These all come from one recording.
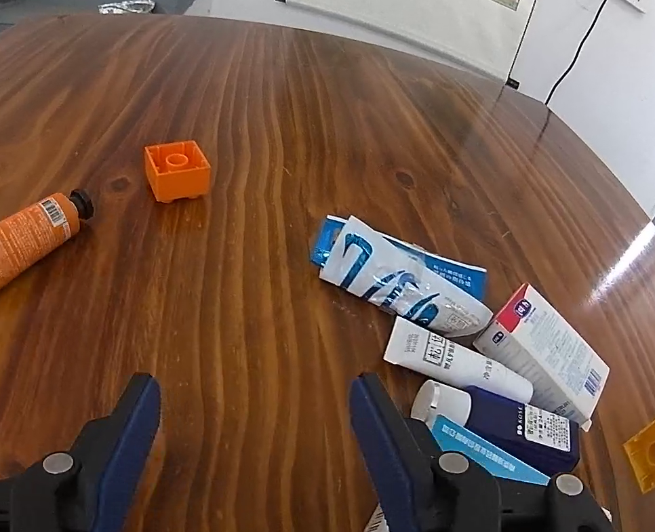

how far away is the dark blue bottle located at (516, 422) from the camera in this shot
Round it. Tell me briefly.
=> 16 cm or so.
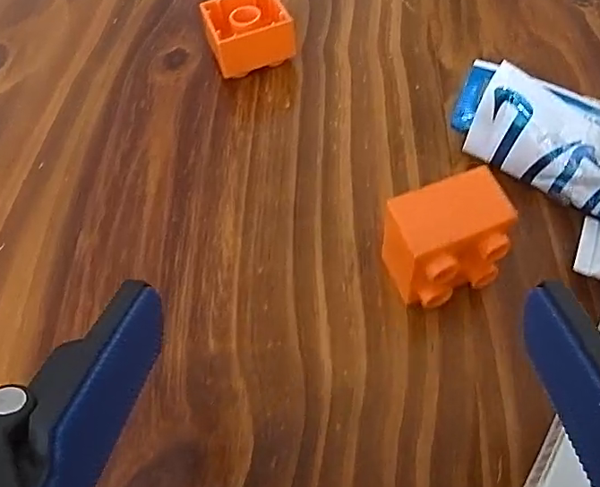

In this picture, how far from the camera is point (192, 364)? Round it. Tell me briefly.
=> Looks like 16 cm.
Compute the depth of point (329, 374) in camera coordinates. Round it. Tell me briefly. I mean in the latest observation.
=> Around 16 cm.
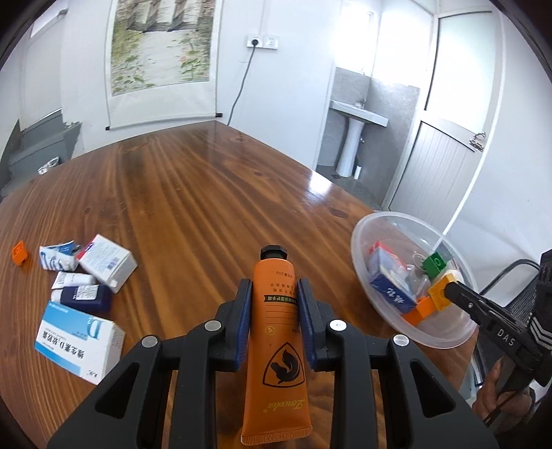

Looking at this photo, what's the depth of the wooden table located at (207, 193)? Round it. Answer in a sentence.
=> I'd estimate 34 cm.
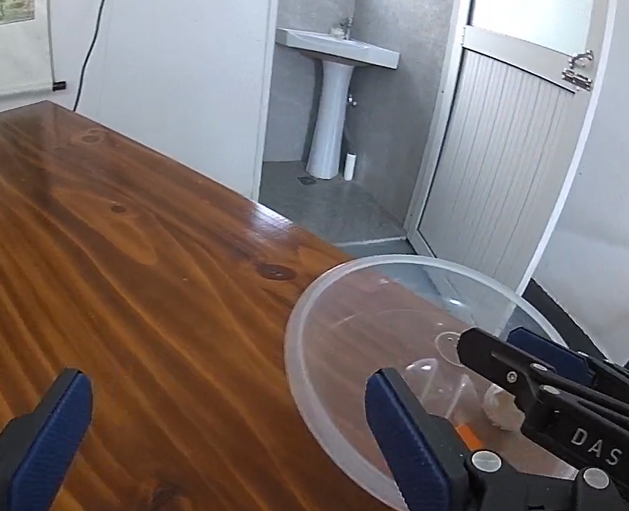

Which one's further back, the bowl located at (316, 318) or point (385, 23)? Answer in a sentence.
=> Point (385, 23) is the more distant one.
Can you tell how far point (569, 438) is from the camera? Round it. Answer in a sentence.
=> It's roughly 12 cm from the lens.
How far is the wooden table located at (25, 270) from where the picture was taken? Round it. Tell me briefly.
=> Somewhere near 29 cm.
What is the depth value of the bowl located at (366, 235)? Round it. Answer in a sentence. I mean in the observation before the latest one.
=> That's 25 cm.
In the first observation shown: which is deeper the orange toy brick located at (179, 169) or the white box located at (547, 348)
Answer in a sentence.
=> The farther one is the orange toy brick.
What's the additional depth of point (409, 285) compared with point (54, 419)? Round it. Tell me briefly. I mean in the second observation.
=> About 8 cm further away.
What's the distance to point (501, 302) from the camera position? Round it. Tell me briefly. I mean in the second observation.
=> About 16 cm from the camera.
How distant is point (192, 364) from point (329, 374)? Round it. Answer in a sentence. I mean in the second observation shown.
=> It comes to 4 cm.
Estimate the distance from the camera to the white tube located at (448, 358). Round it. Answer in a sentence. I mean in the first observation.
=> I'd say 18 cm.
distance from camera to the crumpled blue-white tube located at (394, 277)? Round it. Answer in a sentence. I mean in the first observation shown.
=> It's about 20 cm away.
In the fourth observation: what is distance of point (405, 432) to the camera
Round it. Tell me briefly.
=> About 9 cm.
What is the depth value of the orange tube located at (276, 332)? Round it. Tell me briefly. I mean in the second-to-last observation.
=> Estimated at 10 cm.
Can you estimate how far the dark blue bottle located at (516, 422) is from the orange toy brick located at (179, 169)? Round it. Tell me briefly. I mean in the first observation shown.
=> Roughly 22 cm in a straight line.
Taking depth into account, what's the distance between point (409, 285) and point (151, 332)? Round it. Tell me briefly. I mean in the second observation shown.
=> Around 7 cm, point to point.
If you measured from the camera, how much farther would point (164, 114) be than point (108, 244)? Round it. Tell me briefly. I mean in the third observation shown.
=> Roughly 80 cm farther from the camera.
